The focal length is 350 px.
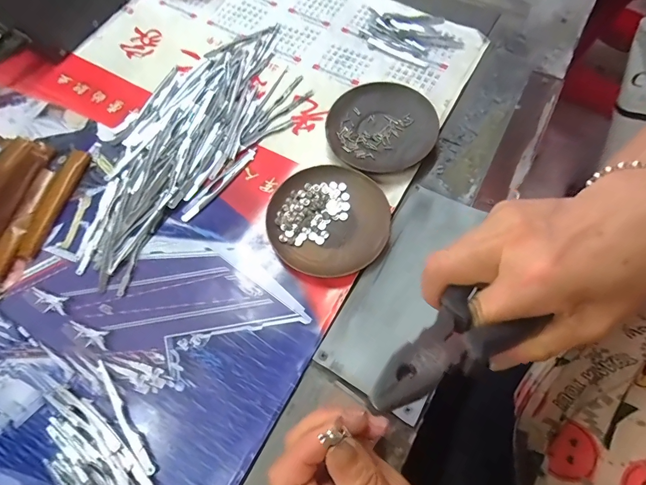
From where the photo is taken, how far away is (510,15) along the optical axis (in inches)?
17.76

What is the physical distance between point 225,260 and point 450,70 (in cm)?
34.1

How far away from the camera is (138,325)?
0.321m

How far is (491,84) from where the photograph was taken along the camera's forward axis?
410 mm

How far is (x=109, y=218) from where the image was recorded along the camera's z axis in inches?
13.93

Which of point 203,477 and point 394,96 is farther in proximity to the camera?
point 394,96

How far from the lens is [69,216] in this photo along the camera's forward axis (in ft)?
1.199

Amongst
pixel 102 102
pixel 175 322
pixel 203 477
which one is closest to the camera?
pixel 203 477

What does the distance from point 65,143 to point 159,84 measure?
0.127 meters

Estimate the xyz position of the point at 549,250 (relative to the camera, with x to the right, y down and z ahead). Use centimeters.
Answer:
(11.3, 0.4, 17.6)

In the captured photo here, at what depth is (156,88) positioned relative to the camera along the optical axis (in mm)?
428

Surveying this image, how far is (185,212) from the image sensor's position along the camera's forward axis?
35.9cm

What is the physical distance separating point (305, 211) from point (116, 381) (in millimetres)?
224

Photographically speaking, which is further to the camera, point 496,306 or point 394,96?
point 394,96

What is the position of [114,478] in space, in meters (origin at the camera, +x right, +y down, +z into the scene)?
(-0.158, 0.179, 0.266)

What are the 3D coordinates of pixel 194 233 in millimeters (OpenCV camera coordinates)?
(-129, -9, 352)

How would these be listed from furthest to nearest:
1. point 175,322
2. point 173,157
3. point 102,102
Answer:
point 102,102 > point 173,157 > point 175,322

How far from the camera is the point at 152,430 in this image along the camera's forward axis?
28.7 centimetres

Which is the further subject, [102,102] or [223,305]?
[102,102]

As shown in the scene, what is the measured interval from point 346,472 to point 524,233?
0.154m

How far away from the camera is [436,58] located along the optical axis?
42.8 cm

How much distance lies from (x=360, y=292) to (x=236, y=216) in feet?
0.482

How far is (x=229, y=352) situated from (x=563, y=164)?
1120 mm
